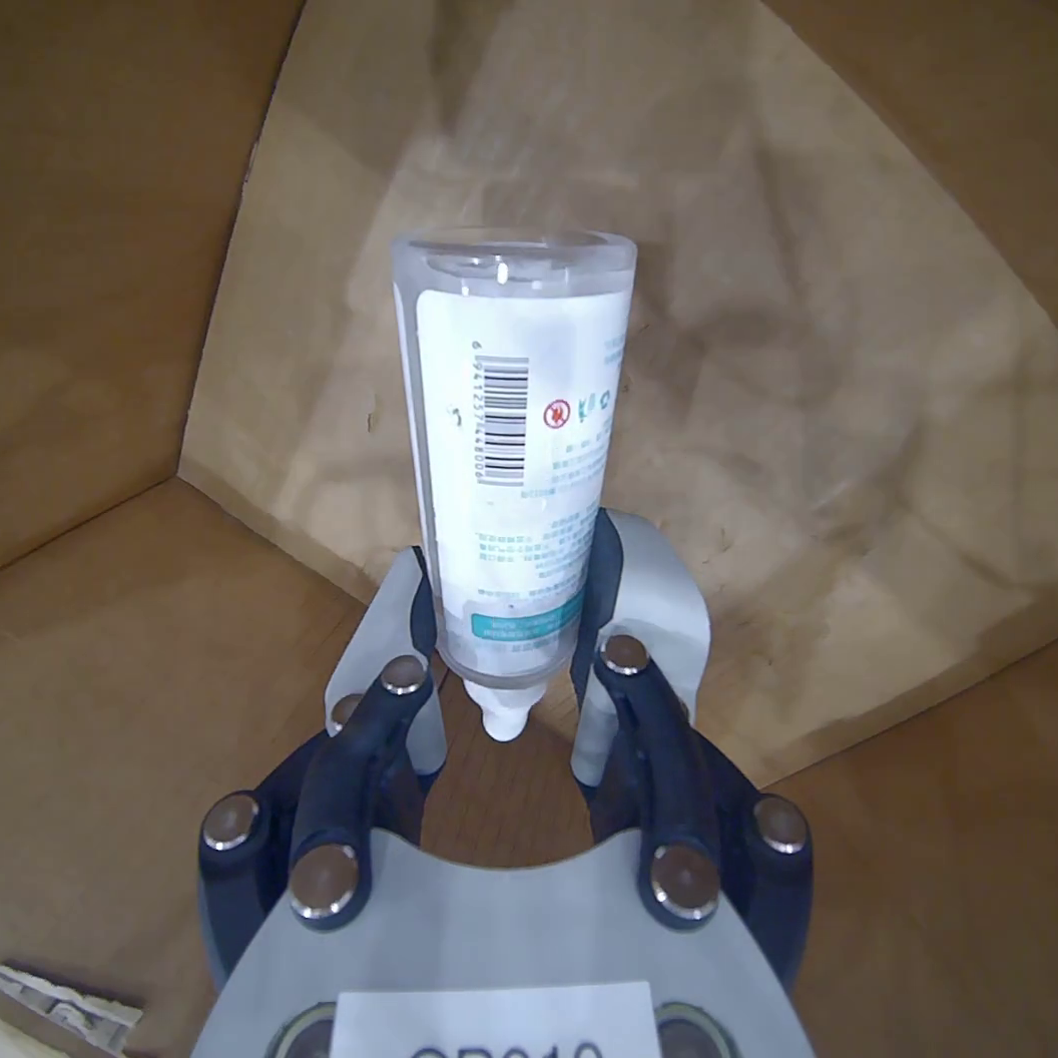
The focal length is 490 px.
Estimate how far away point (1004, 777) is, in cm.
14.6
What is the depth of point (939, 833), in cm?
15.2
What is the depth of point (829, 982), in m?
0.147
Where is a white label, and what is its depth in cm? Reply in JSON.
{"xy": [584, 1019], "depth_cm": 4.6}
